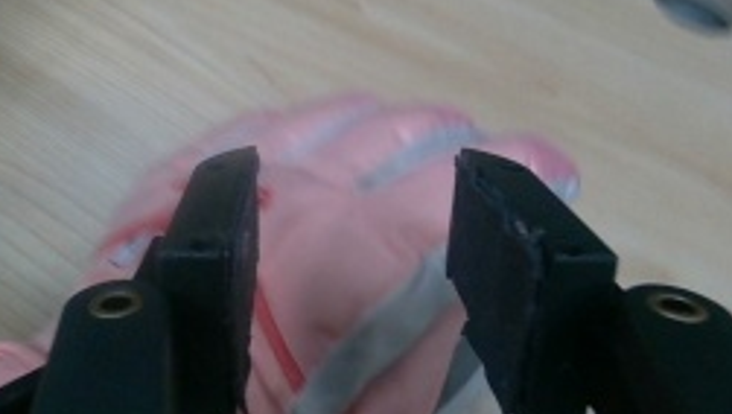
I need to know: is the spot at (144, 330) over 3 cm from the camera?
yes
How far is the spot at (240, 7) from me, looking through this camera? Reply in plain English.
It's 29.3 cm away.
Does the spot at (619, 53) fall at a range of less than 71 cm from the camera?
yes
